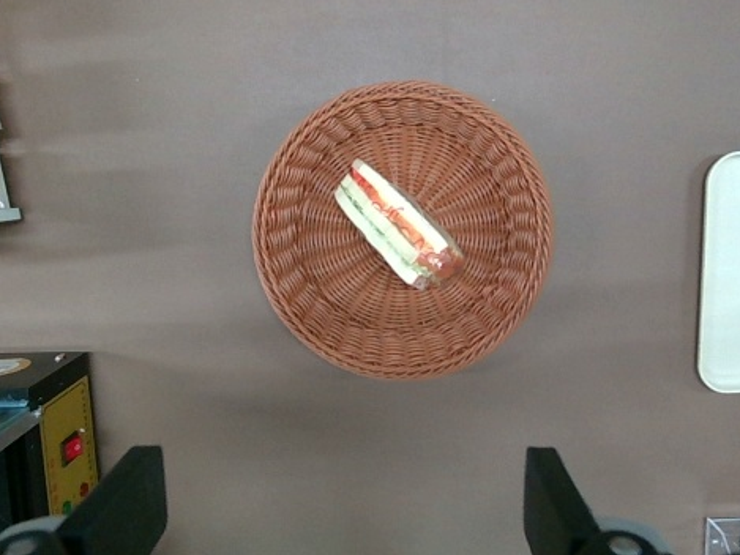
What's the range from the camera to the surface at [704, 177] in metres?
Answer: 0.604 meters
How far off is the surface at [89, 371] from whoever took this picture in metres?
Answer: 0.657 meters
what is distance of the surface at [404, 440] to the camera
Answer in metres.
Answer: 0.663 meters
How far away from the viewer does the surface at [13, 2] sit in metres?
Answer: 0.588 meters
